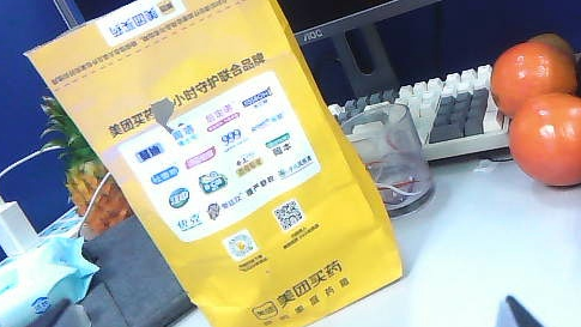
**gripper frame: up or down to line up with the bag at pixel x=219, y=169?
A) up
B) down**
B)

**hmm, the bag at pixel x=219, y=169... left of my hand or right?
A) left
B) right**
A)

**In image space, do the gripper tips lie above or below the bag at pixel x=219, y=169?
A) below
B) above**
A)

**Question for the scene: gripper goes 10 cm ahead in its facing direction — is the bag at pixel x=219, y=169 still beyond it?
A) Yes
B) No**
A)

